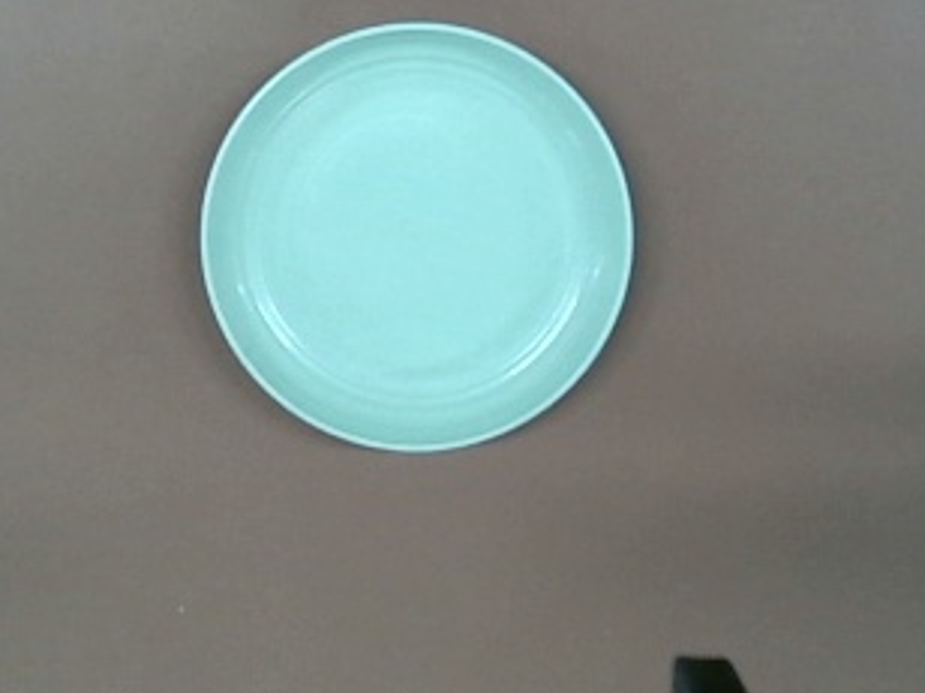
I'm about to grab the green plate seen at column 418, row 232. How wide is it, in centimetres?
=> 19.9 cm
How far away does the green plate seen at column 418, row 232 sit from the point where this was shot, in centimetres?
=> 55.5 cm
